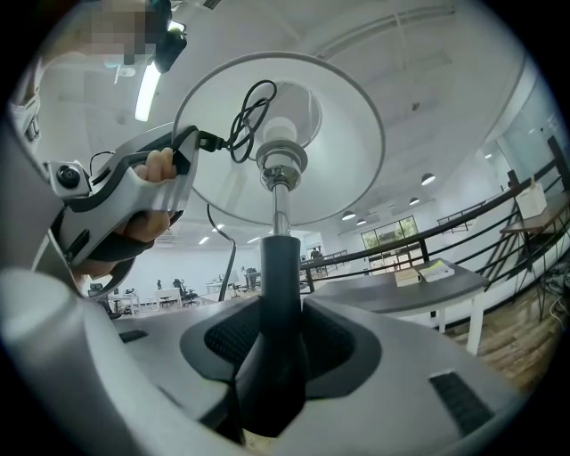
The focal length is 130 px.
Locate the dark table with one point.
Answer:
(401, 290)

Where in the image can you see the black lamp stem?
(280, 294)

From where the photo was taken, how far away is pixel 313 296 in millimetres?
1163

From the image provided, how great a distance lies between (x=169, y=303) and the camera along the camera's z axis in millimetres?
4701
